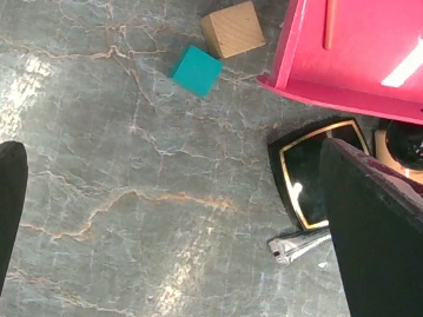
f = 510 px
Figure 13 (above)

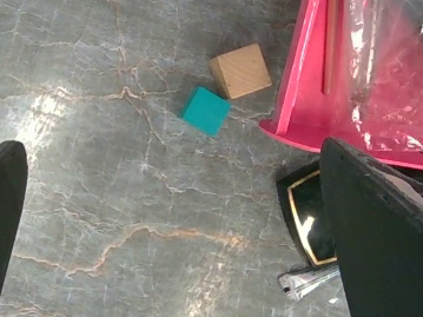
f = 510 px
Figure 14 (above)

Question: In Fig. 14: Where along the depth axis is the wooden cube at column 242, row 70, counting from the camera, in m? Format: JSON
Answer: {"result_m": 0.337}

